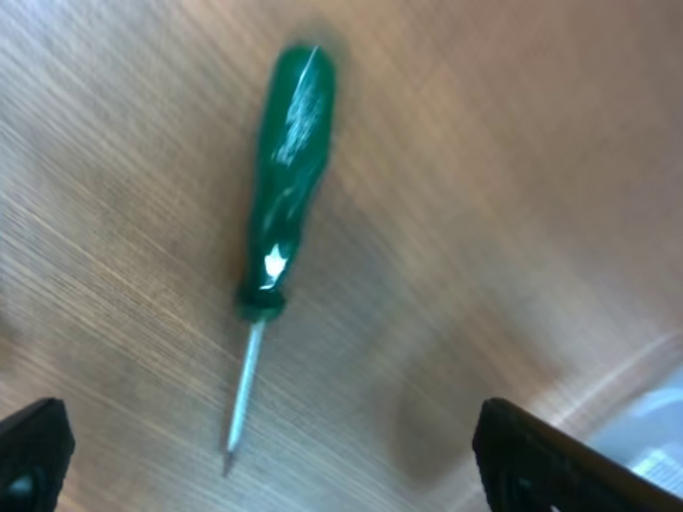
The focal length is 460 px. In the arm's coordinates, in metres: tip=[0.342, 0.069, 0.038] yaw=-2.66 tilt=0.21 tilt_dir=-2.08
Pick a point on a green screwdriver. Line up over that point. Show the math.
Green screwdriver: at (293, 144)
Spot straight below the gripper: (249, 325)
Gap right in the image ≈ 0.011 m
Gap up in the image ≈ 0.052 m
Image right, in the arm's axes = (cos(yaw), sin(yaw)) = (cos(-2.66), sin(-2.66)) = (-0.886, -0.463)
Image up, in the arm's axes = (-sin(yaw), cos(yaw)) = (0.463, -0.886)
Move = gap right × image right + gap up × image up = 0.011 × (-0.886, -0.463) + 0.052 × (0.463, -0.886) = (0.014, -0.051) m
New position = tip + move = (0.342, 0.069) + (0.014, -0.051) = (0.356, 0.018) m
Length of the move = √(0.014² + (-0.051)²) = 0.053 m
Lined up already (within 0.02 m)? 0.053 ≥ 0.02, so no
